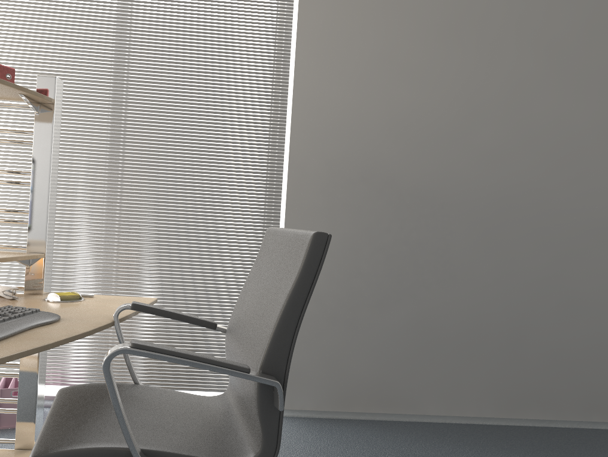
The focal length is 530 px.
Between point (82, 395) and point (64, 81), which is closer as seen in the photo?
point (82, 395)

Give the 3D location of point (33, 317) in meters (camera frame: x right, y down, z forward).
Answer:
(-0.77, 0.25, 1.50)

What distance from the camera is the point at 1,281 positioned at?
9.56 ft

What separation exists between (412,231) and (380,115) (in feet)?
2.21

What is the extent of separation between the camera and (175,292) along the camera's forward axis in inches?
117

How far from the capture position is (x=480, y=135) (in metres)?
3.02

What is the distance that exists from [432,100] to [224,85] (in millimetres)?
1176

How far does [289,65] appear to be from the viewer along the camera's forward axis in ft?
9.86

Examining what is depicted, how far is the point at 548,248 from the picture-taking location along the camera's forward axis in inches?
120

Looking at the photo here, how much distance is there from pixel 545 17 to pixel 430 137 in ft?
3.14

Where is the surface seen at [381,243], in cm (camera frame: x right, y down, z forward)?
(43, 9, 299)

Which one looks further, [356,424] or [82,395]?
[356,424]

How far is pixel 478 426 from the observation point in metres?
2.97

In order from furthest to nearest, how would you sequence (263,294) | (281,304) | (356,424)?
(356,424), (263,294), (281,304)

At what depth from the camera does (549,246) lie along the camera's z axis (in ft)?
10.0

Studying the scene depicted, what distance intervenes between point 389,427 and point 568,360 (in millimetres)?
1127

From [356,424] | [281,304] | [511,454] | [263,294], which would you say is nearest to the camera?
[281,304]

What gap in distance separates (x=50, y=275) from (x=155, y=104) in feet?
4.09

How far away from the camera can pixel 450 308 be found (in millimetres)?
3016

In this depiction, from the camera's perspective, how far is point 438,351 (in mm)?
3014

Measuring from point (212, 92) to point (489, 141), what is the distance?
1593 millimetres

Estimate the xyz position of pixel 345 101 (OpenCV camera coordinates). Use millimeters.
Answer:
(234, -710, 2962)

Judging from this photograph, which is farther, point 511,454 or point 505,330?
point 505,330
